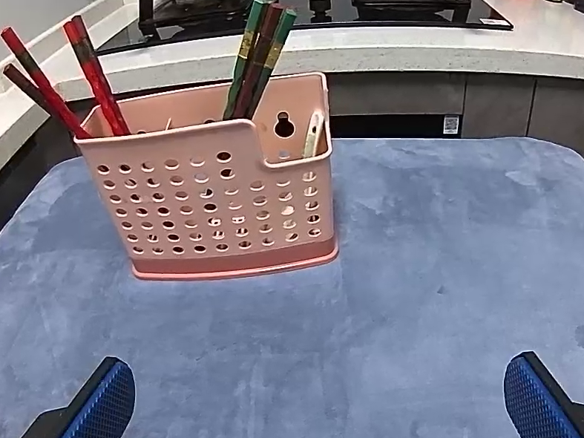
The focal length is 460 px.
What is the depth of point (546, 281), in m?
0.354
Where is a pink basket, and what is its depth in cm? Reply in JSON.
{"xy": [204, 195], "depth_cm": 33.0}
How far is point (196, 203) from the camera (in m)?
0.332
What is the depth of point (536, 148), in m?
0.502
